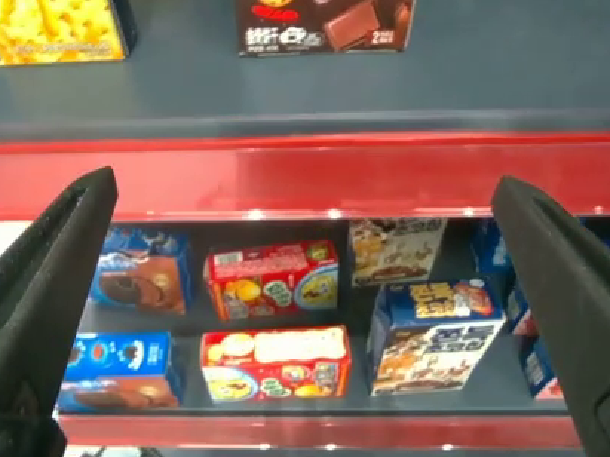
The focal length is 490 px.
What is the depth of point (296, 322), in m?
0.632
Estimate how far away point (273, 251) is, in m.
0.601
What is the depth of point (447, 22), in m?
0.289
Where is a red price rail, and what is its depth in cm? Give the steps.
Location: (266, 181)
Edge pixels: (265, 137), (266, 217)
Apparent size = √((266 − 265)² + (217 − 137)²) = 80 px
Real size ≈ 4.0 cm
Distance = focal length × real size ÷ apparent size = 490 × 4.0 ÷ 80 = 24.5 cm
